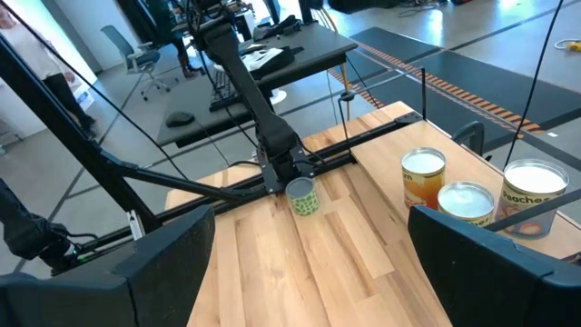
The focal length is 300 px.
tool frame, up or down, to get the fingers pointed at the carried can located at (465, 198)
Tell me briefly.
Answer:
The gripper should go down.
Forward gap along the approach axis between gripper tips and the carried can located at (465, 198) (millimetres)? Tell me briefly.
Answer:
267 millimeters ahead.
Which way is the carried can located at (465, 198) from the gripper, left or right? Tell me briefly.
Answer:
Right, as far as I can tell.
